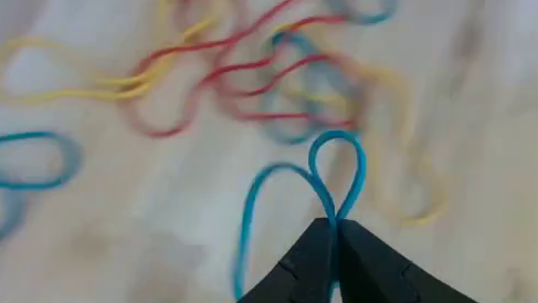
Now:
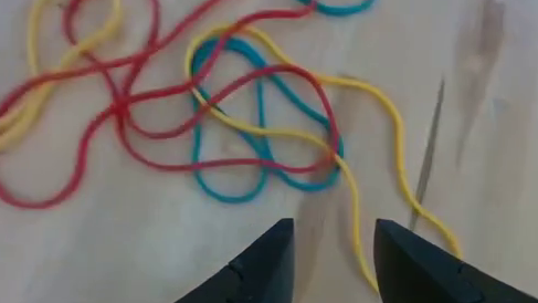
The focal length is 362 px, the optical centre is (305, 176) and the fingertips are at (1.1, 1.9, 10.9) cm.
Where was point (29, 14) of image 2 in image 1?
[157, 7]
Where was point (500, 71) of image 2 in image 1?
[476, 69]
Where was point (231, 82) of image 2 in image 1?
[291, 63]
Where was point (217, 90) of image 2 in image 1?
[282, 68]
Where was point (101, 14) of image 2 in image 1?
[203, 9]
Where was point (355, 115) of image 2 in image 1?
[372, 94]
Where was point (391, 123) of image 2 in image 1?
[397, 100]
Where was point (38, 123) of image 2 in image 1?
[161, 80]
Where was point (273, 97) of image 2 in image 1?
[319, 75]
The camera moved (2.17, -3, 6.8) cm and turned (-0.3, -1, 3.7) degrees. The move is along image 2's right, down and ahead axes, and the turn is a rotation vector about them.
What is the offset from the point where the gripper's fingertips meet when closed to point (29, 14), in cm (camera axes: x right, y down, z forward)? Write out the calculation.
In image 1: (157, 7)
Lens distortion: small
Corrected for the turn = (157, 7) rotated by (0.3, 1, -3.7) degrees = (153, 16)
Parallax in x = 153 − 29 = 124 px
Pixels from centre = 153 − 305 = -152 px
Depth = (focal length × move right − pixels from centre × move ahead) ÷ parallax = (362 × 2.17 − (-152) × 6.8) ÷ 124 = (785.54 − (-1033.6)) ÷ 124 = 1819.14 ÷ 124 = 14.7 cm
Right of the camera ≈ -11.4 cm
Down from the camera ≈ -6.7 cm
From the fingertips = (right, down, depth) − fingertips = (-11.4, -6.7, 14.7) − (1.1, 1.9, 10.9) = (-12.5, -8.6, 3.8) cm
Between the fingers? no
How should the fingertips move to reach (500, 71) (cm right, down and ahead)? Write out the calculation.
In image 1: (476, 69)
Lens distortion: small
Corrected for the turn = (476, 69) rotated by (0.3, 1, -3.7) degrees = (477, 55)
Parallax in x = 477 − 500 = -23 px
Pixels from centre = 477 − 305 = 172 px
Depth = (focal length × move right − pixels from centre × move ahead) ÷ parallax = (362 × 2.17 − 172 × 6.8) ÷ (-23) = (785.54 − 1169.6) ÷ (-23) = -384.06 ÷ (-23) = 16.7 cm
Right of the camera = (x − centre x) × depth ÷ focal length = (500 − 305) × 16.7 ÷ 362 = 9.0 cm
Down from the camera = (y − centre y) × depth ÷ focal length = (71 − 176) × 16.7 ÷ 362 = -4.8 cm
From the fingertips = (right, down, depth) − fingertips = (9.0, -4.8, 16.7) − (1.1, 1.9, 10.9) = (7.9, -6.7, 5.8) cm
Between the fingers? no
